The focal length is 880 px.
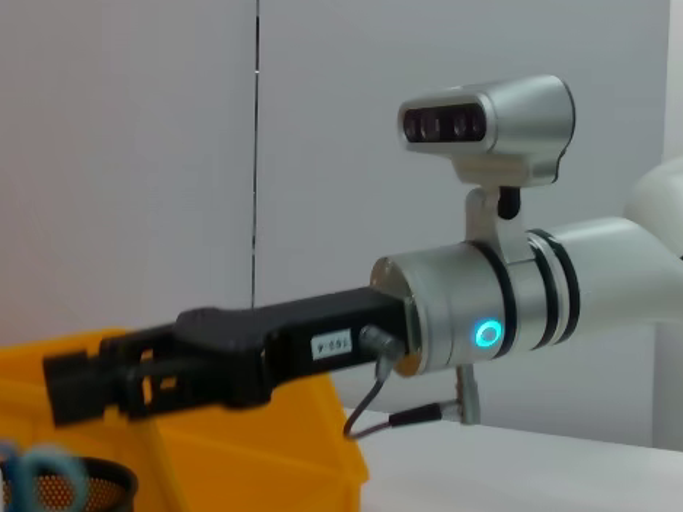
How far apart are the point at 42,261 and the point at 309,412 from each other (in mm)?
233

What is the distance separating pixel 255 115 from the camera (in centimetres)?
90.7

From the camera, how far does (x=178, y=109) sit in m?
0.779

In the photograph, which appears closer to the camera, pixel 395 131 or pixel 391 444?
pixel 391 444

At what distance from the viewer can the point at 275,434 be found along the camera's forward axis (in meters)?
0.540

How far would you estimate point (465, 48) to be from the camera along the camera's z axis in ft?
2.752

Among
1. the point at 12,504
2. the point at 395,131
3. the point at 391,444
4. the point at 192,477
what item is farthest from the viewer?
the point at 395,131

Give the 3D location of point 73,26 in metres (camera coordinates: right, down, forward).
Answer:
(-0.192, -0.165, 0.645)

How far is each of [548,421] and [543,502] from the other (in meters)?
0.205

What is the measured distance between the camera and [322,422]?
521 mm

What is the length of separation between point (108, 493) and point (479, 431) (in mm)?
476

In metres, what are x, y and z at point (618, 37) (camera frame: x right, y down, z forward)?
(0.252, -0.200, 0.798)

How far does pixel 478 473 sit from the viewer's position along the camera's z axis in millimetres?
702

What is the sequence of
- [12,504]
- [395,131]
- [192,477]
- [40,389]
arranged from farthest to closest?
[395,131]
[192,477]
[40,389]
[12,504]

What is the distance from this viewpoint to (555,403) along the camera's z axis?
838mm

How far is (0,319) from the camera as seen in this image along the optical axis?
23.45 inches

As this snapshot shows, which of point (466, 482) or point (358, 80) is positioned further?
point (358, 80)

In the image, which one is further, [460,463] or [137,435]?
[460,463]

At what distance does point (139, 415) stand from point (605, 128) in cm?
55.5

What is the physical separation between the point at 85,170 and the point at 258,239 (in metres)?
0.274

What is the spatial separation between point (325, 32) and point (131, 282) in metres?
0.325

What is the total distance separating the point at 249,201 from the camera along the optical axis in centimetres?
91.3

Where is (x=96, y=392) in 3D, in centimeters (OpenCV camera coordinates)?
(-10.9, 6.1, 40.4)
